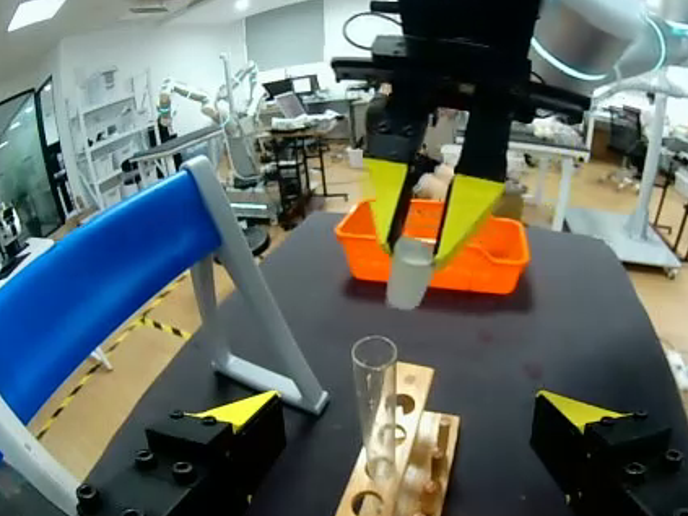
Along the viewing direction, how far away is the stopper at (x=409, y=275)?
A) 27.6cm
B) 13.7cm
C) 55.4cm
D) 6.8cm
B)

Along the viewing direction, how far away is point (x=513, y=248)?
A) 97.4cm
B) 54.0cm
B)

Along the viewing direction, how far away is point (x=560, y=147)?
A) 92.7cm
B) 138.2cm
B)

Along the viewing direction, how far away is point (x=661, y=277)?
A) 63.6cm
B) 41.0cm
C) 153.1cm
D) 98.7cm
C)

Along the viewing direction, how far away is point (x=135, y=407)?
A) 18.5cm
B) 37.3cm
B)

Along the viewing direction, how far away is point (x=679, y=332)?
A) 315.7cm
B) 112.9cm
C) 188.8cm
B)

